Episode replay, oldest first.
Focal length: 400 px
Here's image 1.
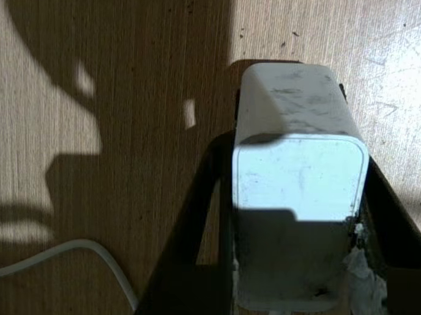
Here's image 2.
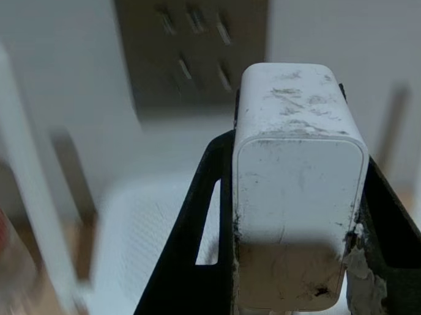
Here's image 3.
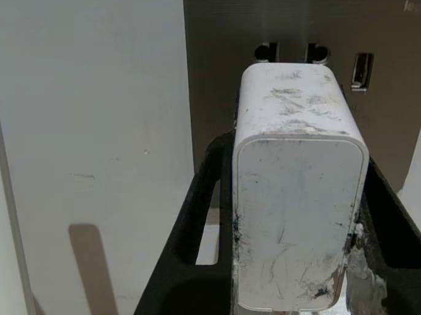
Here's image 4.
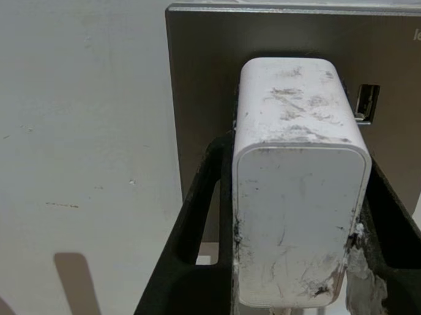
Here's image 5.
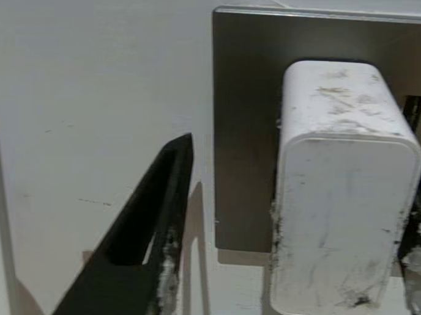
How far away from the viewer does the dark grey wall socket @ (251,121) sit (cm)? 12.8 cm
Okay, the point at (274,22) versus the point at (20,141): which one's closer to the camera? the point at (274,22)
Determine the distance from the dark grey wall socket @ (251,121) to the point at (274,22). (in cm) 3.2 cm
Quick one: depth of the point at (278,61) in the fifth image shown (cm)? 11.7 cm
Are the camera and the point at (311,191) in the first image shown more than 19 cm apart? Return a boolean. false
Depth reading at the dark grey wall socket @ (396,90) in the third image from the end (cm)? 13.9 cm
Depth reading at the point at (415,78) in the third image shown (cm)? 13.6 cm
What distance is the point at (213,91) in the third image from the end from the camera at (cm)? 14.3 cm
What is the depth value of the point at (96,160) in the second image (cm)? 30.3 cm
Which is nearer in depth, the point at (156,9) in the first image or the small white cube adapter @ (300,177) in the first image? the small white cube adapter @ (300,177) in the first image
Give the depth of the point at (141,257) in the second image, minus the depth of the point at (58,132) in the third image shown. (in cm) 12.7 cm
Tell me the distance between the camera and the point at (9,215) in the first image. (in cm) 17.2 cm
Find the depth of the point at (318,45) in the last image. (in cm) 11.3 cm
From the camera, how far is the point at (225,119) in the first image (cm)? 14.6 cm
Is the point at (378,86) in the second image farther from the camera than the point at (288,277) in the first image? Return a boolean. true
